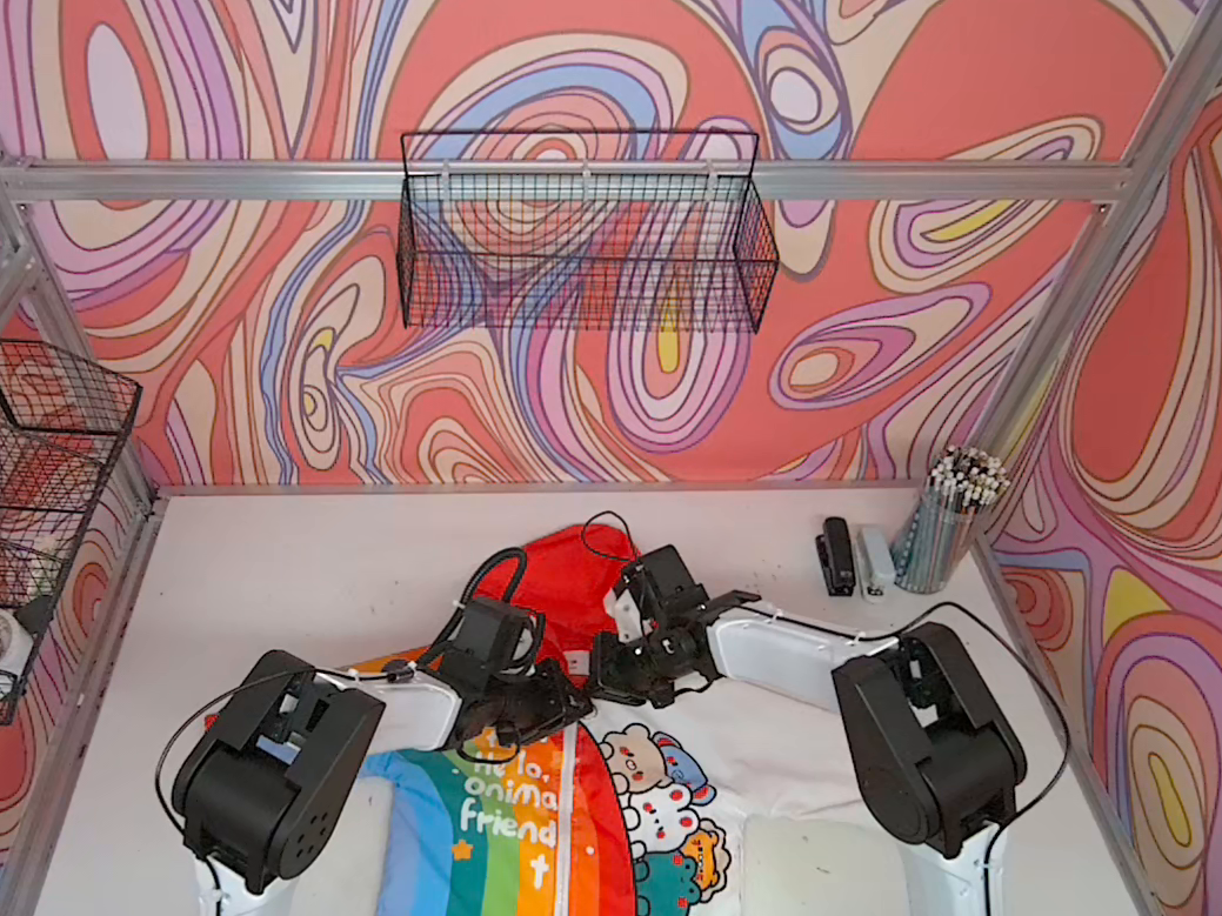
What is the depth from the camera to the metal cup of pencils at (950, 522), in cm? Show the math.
True size ~ 19.8 cm
Edge pixels: (922, 595), (977, 449)
Size in the image = sqrt((977 - 922)**2 + (595 - 449)**2) = 156 px
Focal length ~ 860 px
Distance = focal length * true size / size in the image = 860 * 19.8 / 156 = 109.2 cm
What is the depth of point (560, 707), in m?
0.89
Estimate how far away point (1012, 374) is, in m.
1.11
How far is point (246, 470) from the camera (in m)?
1.25
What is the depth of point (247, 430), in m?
1.19
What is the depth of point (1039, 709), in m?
1.01
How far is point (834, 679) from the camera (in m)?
0.58
